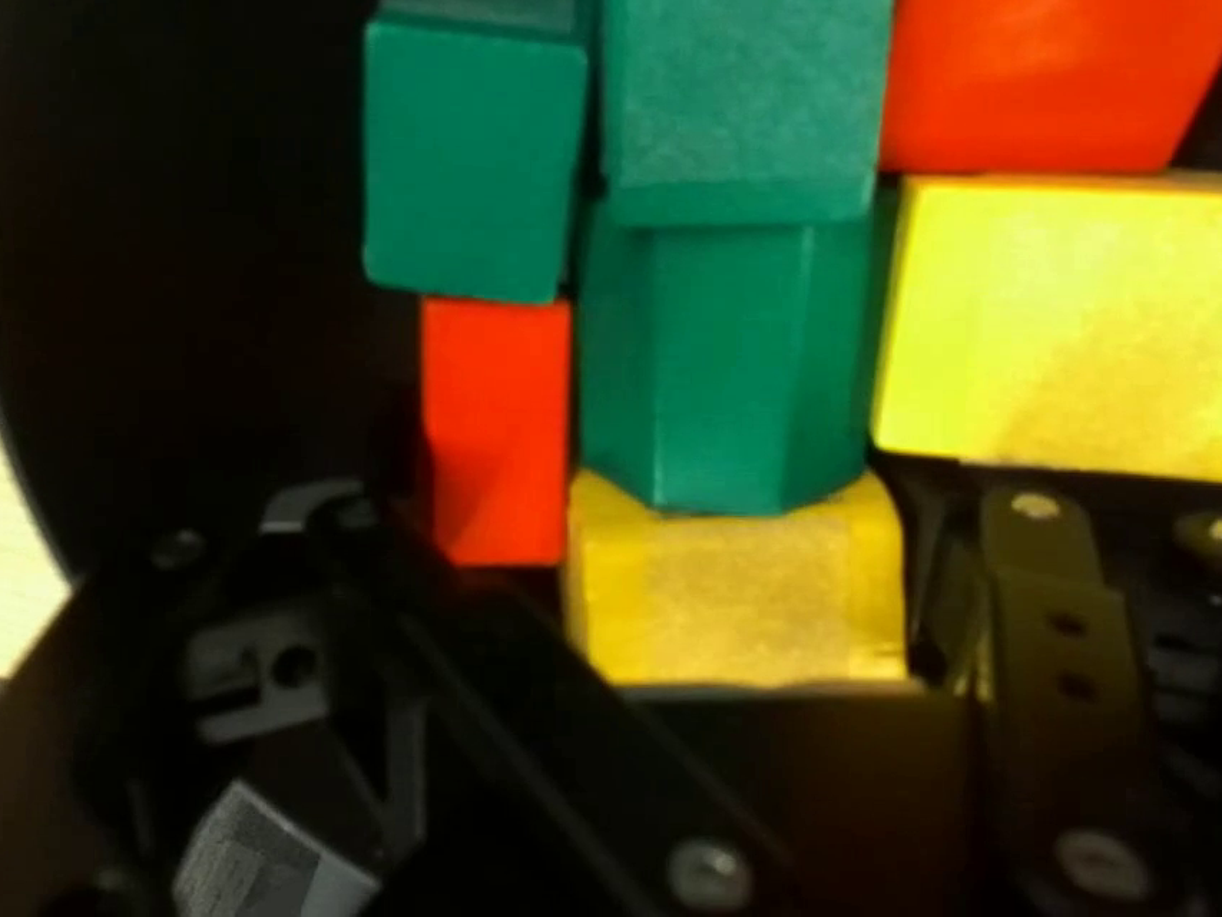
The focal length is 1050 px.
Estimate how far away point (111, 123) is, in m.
0.122
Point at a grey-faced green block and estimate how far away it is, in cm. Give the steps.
Pixel: (483, 23)
Opposite edges: (364, 111), (584, 129)
Apparent size = √((584 - 364)² + (129 - 111)²) = 221 px
True size ≈ 2.4 cm
Distance from the camera = focal length · true size / apparent size = 1050 · 2.4 / 221 = 11.4 cm
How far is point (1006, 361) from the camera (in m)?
0.125
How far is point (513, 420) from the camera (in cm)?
13.2
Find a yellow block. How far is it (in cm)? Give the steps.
Pixel: (1100, 298)
Opposite edges: (1094, 470), (1117, 178)
Apparent size = √((1117 - 1094)² + (470 - 178)²) = 293 px
True size ≈ 3.5 cm
Distance from the camera = focal length · true size / apparent size = 1050 · 3.5 / 293 = 12.5 cm
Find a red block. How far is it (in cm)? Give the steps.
Pixel: (496, 346)
Opposite edges: (424, 431), (568, 435)
Apparent size = √((568 - 424)² + (435 - 431)²) = 144 px
True size ≈ 1.8 cm
Distance from the camera = focal length · true size / apparent size = 1050 · 1.8 / 144 = 13.1 cm
